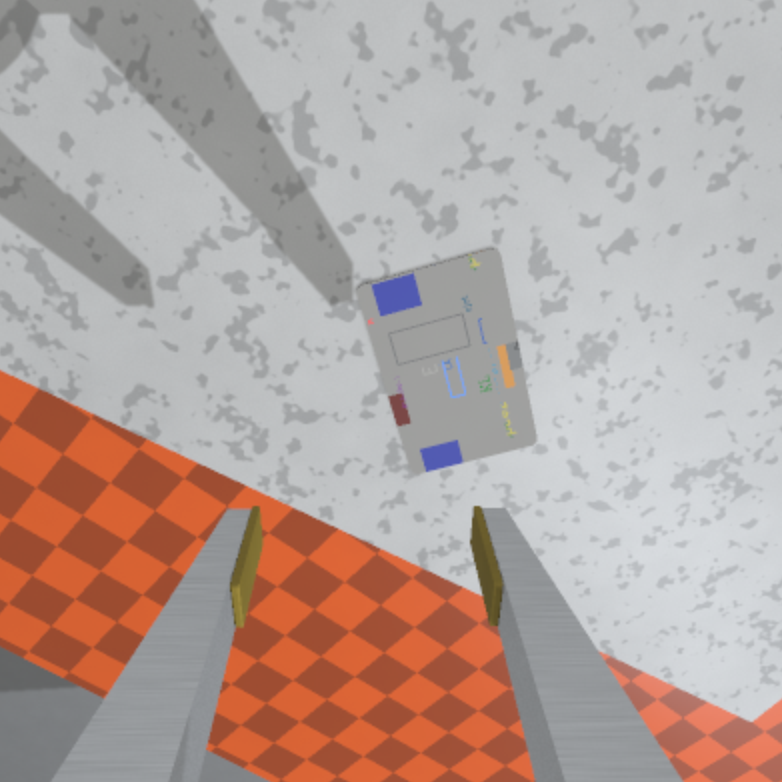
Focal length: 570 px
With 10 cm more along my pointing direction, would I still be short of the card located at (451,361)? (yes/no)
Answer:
no
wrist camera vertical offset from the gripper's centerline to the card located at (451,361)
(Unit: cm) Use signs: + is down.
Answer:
-2.5
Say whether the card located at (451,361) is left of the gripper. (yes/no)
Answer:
no
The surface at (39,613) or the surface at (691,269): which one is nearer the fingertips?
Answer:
surface at (691,269)
